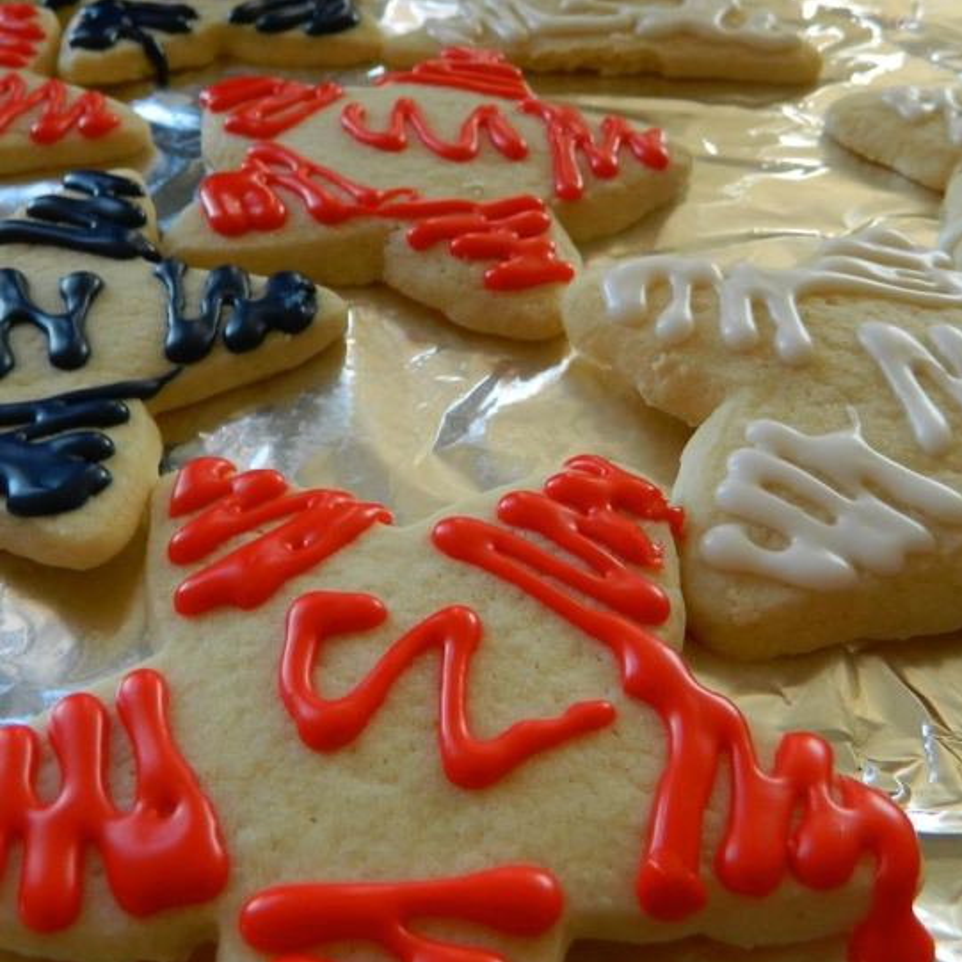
Straight-line distance, the star-shaped cookie at pixel (422, 185) to the blue icing drizzle at pixel (244, 315)?
A. 8.4 cm
B. 4.3 cm
B. 4.3 cm
What distance is the star-shaped cookie at pixel (422, 185) from the camera at?
A. 9.3 cm
B. 28.9 cm
C. 16.4 cm
D. 5.3 cm
B. 28.9 cm
